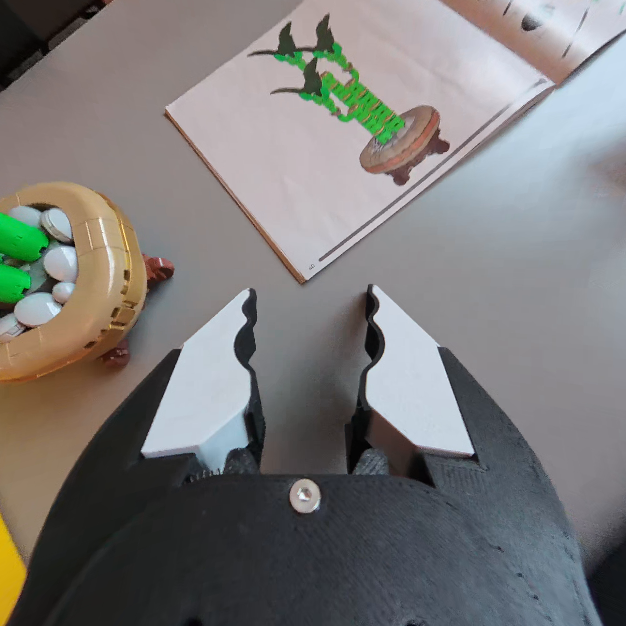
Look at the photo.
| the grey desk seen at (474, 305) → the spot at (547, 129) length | 5 inches |
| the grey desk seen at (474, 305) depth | 6 inches |
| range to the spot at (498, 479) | 2 inches |
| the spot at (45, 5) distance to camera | 9 inches |
